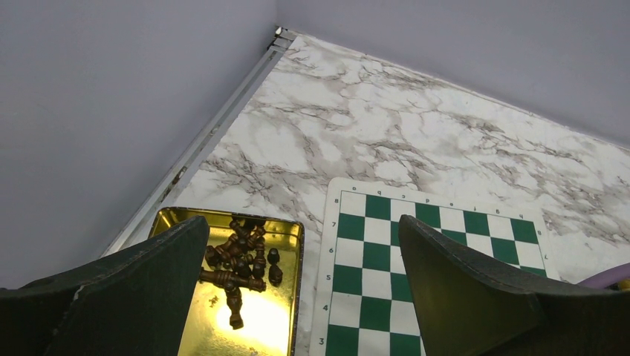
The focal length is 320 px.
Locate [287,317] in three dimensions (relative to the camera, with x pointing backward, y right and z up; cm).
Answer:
(-37.1, -3.6, -15.7)

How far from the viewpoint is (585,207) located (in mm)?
512

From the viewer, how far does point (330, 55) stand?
0.64m

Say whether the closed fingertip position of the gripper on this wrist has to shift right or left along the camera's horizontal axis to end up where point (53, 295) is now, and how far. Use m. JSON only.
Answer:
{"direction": "left", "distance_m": 0.044}

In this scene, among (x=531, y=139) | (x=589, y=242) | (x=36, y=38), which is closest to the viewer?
(x=36, y=38)

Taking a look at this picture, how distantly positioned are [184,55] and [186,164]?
15.4 cm

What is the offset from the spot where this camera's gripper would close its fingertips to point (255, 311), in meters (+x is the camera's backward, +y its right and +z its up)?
(-0.220, -0.065, -0.131)

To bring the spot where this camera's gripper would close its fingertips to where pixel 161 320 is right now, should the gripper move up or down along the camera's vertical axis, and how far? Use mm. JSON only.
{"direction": "down", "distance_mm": 26}

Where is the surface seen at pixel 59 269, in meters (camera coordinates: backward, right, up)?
(-0.358, -0.291, -0.099)

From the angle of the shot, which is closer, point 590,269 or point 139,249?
point 139,249

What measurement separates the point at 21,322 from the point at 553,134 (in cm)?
73.5

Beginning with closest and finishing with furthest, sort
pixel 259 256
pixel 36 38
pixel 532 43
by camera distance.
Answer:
pixel 36 38
pixel 259 256
pixel 532 43

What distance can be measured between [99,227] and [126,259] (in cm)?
37.5

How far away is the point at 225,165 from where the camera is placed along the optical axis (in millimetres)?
472

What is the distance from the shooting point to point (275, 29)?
26.85 inches

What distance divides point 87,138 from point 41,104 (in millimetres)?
61

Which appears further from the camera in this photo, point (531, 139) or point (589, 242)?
point (531, 139)

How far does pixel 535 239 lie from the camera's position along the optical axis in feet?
1.54

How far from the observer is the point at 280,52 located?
2.069 feet

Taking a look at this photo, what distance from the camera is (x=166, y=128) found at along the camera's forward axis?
1.485 ft

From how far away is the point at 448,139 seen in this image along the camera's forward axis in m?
0.55

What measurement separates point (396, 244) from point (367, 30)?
428mm

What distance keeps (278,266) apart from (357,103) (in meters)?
0.32

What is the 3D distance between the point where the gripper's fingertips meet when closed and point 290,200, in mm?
306

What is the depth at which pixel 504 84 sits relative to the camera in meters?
0.61

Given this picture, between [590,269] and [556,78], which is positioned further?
[556,78]

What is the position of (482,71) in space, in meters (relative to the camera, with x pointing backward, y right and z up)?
(-0.608, 0.314, 0.211)
